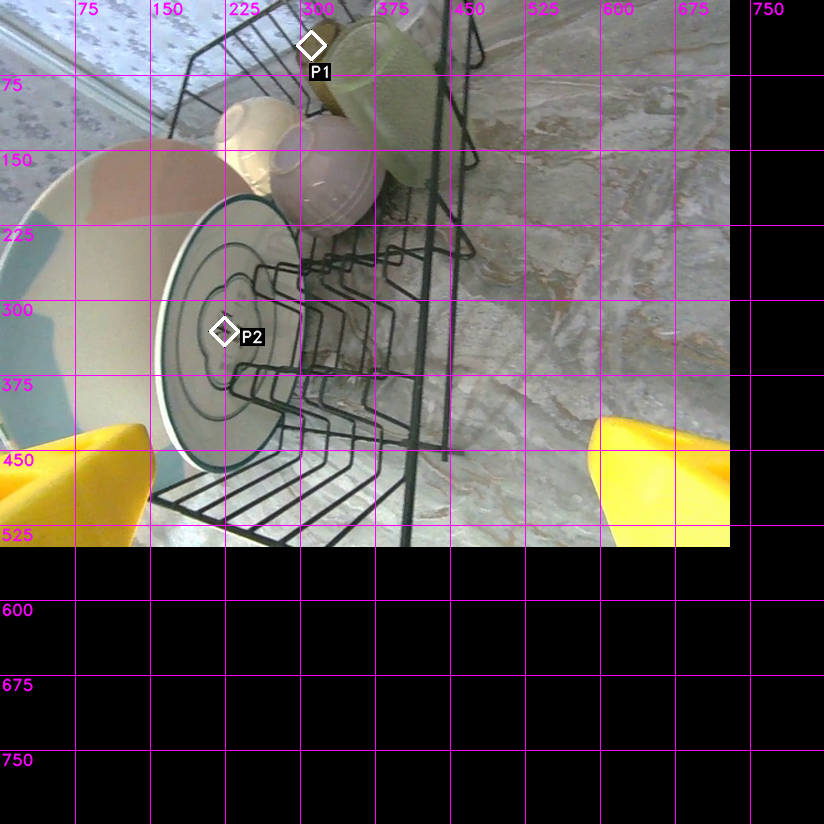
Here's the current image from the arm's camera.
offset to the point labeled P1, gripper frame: left by 0.048 metres / up by 0.089 metres / forward by 0.376 metres
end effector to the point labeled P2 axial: 0.206 metres
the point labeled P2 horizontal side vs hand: left
